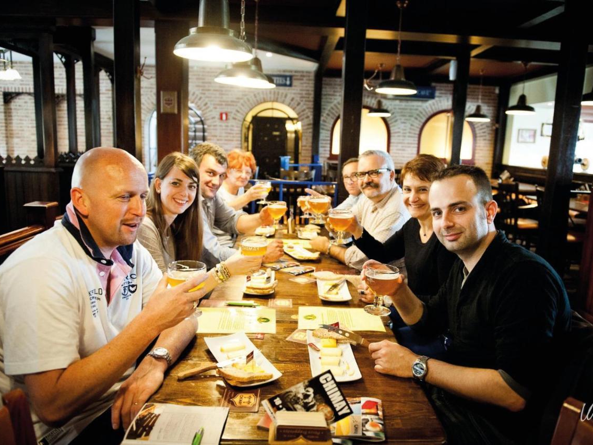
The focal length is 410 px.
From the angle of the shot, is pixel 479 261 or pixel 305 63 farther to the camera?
pixel 305 63

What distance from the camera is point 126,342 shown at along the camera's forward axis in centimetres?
120

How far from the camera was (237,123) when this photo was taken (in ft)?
35.4

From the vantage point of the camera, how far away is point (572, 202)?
5626mm

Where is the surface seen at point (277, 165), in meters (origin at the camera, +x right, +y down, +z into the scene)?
(-0.51, -1.59, 11.44)

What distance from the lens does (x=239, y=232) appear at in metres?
3.59

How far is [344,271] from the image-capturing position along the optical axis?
2435mm

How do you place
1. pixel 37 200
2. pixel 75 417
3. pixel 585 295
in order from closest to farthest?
pixel 75 417
pixel 585 295
pixel 37 200

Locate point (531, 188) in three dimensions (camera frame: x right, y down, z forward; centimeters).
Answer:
(444, -65, 764)

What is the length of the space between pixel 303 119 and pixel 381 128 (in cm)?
234

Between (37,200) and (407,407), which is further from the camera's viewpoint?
(37,200)

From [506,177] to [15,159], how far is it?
30.4 feet

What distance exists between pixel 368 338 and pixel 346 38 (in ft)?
11.9

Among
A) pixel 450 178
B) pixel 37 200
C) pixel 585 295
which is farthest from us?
pixel 37 200

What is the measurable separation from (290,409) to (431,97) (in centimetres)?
1147

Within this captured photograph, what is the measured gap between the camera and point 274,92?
10746 mm

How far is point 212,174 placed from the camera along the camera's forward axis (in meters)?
3.21

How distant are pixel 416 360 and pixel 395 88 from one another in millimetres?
4960

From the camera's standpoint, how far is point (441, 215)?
160 cm

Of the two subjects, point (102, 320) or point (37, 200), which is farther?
point (37, 200)

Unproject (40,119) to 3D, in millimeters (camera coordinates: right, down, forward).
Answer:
(-4303, -1730, 7101)

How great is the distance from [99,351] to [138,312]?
18.0 inches

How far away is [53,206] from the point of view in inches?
84.1
